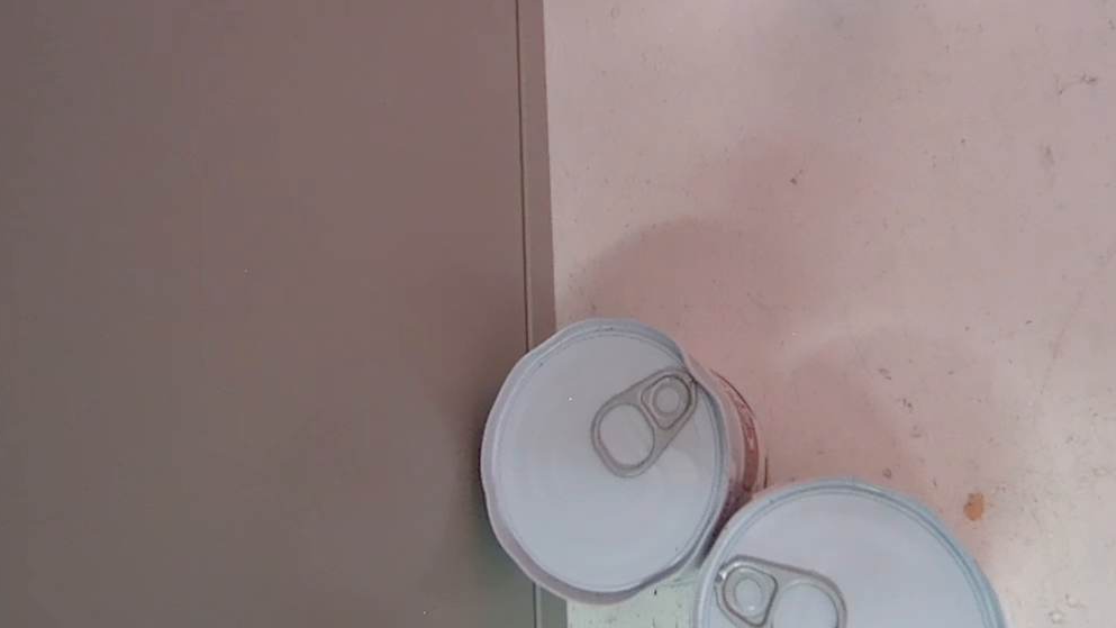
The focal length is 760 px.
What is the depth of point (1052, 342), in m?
0.238
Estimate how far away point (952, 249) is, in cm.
25.4
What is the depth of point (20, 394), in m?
0.114
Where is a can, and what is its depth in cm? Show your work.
Pixel: (619, 440)
Endpoints: (523, 570), (693, 358)
Size in pixels = sqrt((693 - 523)^2 + (570 - 358)^2) = 272 px
True size: about 7.5 cm
Distance = focal length * true size / size in pixels = 760 * 7.5 / 272 = 21.0 cm
